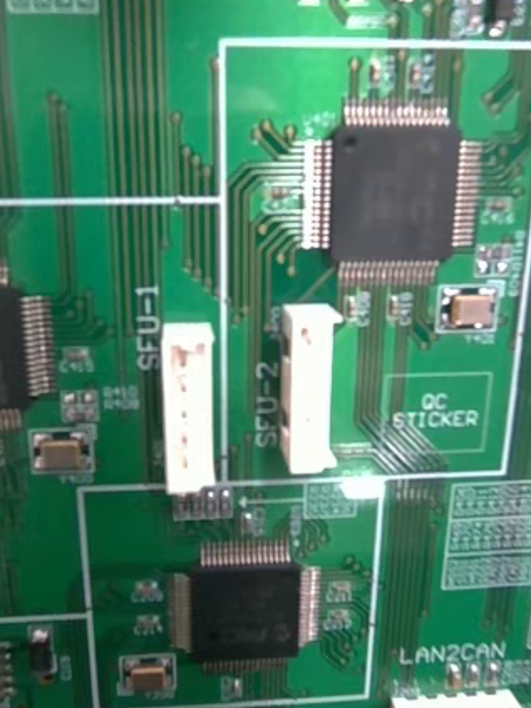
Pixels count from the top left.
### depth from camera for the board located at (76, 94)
4.7cm

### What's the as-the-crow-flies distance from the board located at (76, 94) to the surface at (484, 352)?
3.8cm

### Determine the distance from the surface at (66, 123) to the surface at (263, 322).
2.1cm

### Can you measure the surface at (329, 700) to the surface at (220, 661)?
1.2cm

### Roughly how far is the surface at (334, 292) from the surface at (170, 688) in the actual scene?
4.0cm

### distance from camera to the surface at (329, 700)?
6.3cm

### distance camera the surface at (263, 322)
5.3cm

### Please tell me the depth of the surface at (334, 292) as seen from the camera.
5.3cm

